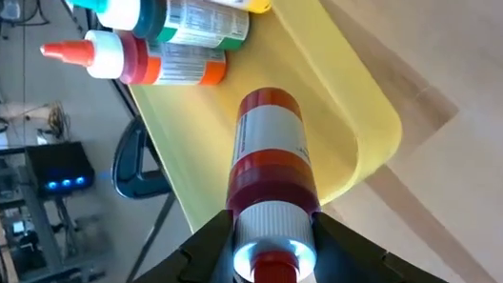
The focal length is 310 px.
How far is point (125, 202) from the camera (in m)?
2.640
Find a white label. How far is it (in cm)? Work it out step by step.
Location: (271, 127)
Edges: (236, 134), (304, 134)
Apparent span = 304 - 236 = 68 px
Actual span: about 3.0 cm
Depth = focal length * actual span / apparent span = 310 * 3.0 / 68 = 13.7 cm
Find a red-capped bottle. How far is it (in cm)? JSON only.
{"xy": [272, 199], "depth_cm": 10.5}
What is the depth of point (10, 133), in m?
3.726
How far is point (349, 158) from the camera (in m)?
0.182
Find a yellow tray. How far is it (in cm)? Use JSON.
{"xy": [281, 48], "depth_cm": 20.2}
